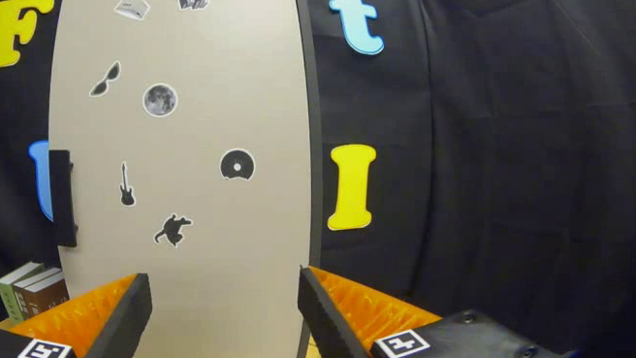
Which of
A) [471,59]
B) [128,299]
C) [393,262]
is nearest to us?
[128,299]

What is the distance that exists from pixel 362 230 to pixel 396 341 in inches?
35.97

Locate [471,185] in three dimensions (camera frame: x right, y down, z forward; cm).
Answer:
(49.9, 4.3, 91.4)

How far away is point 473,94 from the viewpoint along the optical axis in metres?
0.87

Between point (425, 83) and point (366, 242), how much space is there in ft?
2.07

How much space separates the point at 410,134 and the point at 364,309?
96.9cm

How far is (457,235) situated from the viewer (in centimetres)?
97.2

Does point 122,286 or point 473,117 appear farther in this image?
point 473,117

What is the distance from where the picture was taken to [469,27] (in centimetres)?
80.5

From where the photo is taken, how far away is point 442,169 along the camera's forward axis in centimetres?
103.8

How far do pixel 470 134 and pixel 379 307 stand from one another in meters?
0.94

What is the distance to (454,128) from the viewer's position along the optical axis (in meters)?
0.97

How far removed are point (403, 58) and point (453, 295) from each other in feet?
3.00

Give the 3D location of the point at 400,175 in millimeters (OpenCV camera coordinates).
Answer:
(279, -7, 1017)

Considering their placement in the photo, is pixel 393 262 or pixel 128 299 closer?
pixel 128 299

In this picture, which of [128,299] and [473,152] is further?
[473,152]

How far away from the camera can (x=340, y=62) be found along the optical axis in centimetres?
88.5

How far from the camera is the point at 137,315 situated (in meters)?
0.12

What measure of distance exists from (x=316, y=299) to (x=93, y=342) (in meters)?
0.09

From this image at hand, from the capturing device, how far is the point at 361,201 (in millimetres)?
980

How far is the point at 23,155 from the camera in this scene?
1.976ft

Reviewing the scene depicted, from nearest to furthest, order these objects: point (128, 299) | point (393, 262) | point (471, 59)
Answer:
point (128, 299) < point (471, 59) < point (393, 262)

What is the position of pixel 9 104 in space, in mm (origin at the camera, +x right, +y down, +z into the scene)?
(-899, -224, 553)
